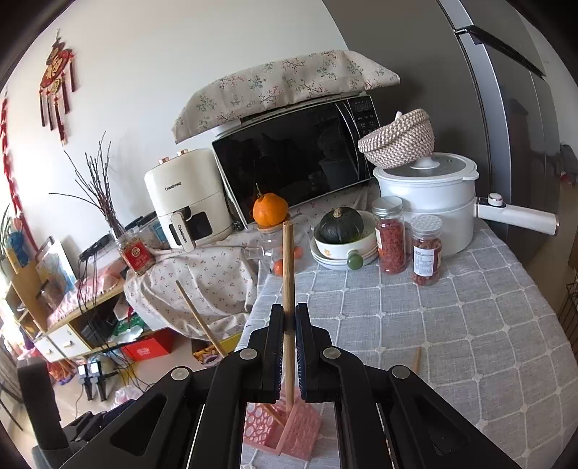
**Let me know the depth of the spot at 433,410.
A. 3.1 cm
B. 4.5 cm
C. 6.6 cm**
B

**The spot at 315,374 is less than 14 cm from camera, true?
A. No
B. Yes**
B

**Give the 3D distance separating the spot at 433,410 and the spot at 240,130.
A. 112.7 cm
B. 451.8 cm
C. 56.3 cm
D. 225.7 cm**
C

